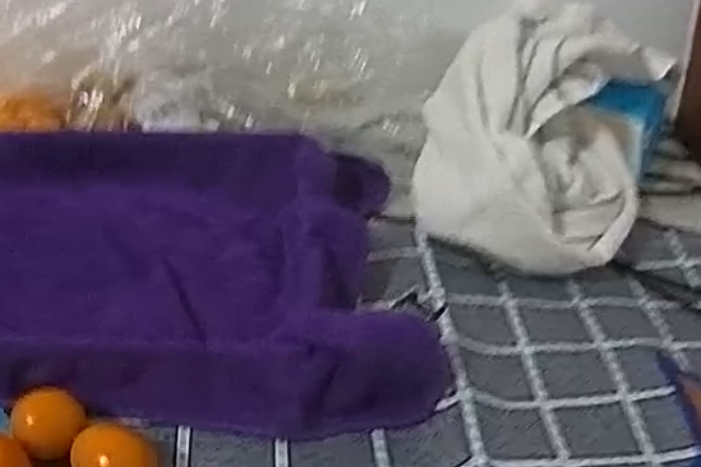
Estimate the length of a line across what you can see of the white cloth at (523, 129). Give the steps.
True size ≈ 13.5 cm
Edges: (426, 106), (630, 156)
Size in pixels = √((630 - 426)² + (156 - 106)²) = 210 px
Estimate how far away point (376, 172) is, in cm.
49.3
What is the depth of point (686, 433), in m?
0.340
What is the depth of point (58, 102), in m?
0.556
